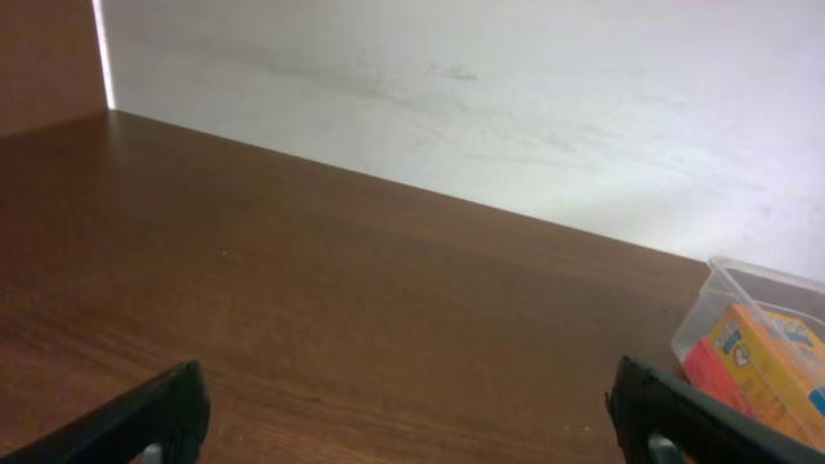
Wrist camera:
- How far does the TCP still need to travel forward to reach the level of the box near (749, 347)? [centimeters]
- The axial distance from the jaws to the box near (749, 347) is 18.4 cm.
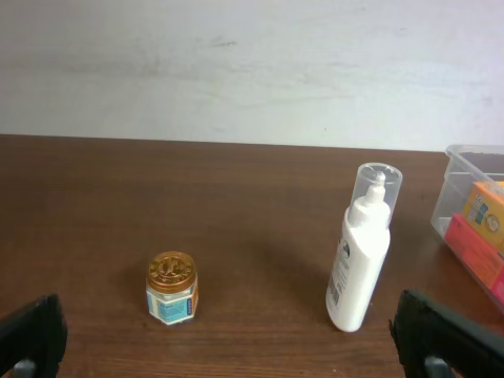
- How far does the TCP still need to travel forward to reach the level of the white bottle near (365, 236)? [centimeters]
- The axial distance from the jaws to the white bottle near (365, 236) is 13.0 cm.
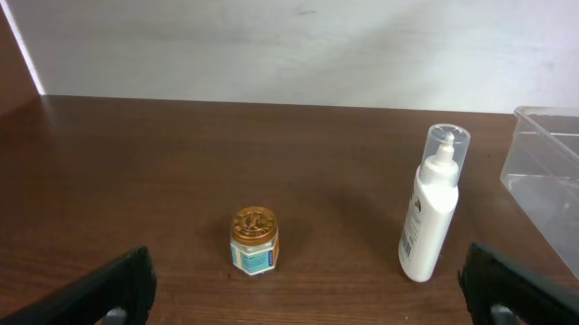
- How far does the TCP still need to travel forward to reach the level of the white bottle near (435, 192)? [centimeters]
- The axial distance from the jaws to the white bottle near (435, 192) is 12.9 cm.
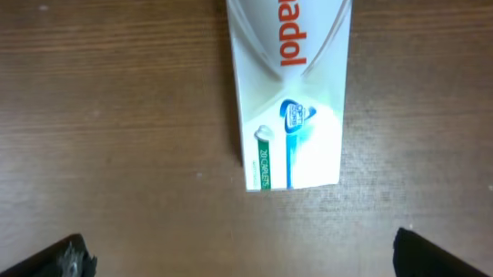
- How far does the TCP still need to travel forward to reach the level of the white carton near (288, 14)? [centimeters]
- The axial distance from the jaws to the white carton near (288, 14) is 6.3 cm.
